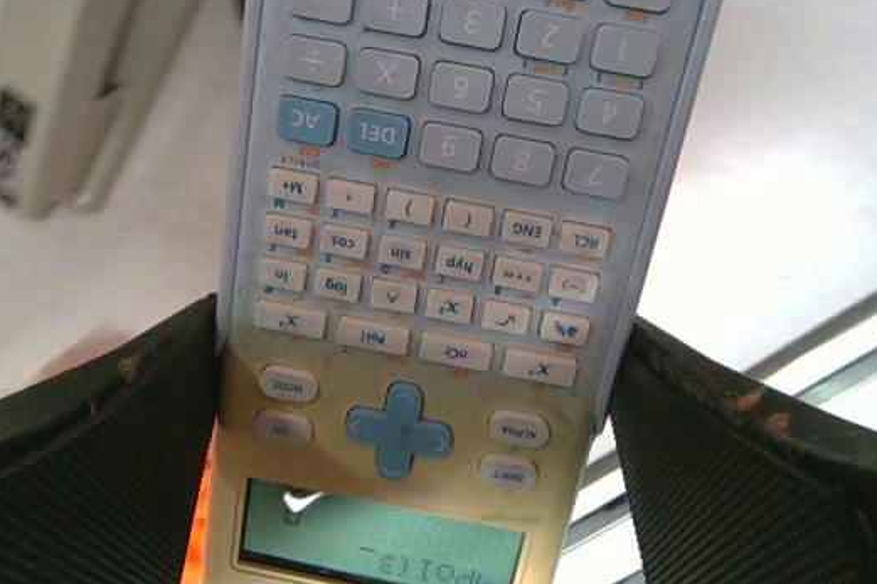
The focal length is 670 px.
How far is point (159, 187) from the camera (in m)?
0.237
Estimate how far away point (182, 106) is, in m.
0.229
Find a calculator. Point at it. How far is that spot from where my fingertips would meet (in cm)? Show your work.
Where the fingertips would meet: pixel (418, 320), depth ≈ 14.9 cm
Calculator: pixel (473, 51), depth ≈ 11.2 cm
Ahead = object depth - fingertip depth = 11.2 - 14.9 = -3.7 cm
Right of the fingertips ≈ 1.0 cm
Down from the fingertips ≈ -5.0 cm
Distance = sqrt(ahead^2 + right^2 + down^2) = sqrt((-3.7)^2 + 1.0^2 + (-5.0)^2) = 6.3 cm
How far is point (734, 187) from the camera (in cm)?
21.1
